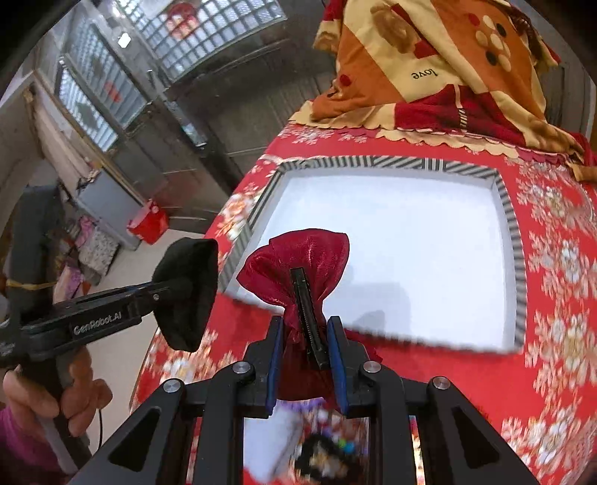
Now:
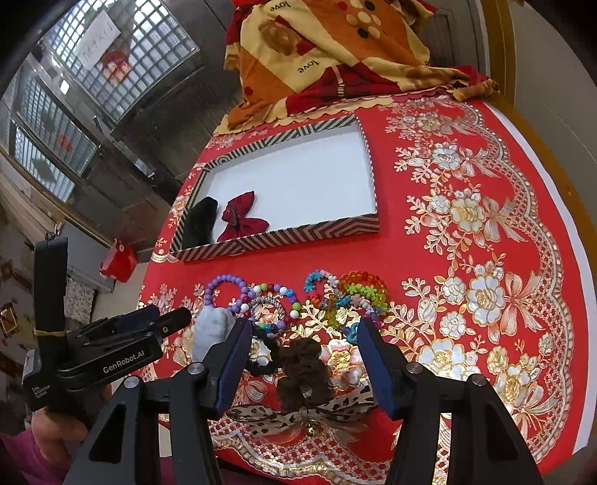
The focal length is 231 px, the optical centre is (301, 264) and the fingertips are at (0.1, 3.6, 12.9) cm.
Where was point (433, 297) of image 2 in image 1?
[519, 440]
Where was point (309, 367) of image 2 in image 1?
out of view
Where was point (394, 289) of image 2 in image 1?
[495, 428]
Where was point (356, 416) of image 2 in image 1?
out of view
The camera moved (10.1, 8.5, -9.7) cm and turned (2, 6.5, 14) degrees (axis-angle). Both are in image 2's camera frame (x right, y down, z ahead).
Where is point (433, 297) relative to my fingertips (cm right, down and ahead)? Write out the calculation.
In image 1: (519, 440)
Lens distortion: too large to triangulate
Estimated depth ~ 20.4 cm
Right of the camera ~ 13.4 cm
Down from the camera ~ 3.4 cm
Offset = (right, down, depth) - fingertips = (13.4, 3.4, 20.4) - (0.1, 3.6, 12.9) = (13.3, -0.2, 7.5) cm
Between the fingers? no
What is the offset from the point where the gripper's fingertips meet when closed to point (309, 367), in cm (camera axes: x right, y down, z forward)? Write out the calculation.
In image 1: out of view, so can't triangulate
Estimated depth ~ 20.0 cm
Right of the camera ~ 0.8 cm
Down from the camera ~ 9.6 cm
Offset = (right, down, depth) - fingertips = (0.8, 9.6, 20.0) - (0.1, 3.6, 12.9) = (0.7, 6.0, 7.1) cm
Between the fingers? no
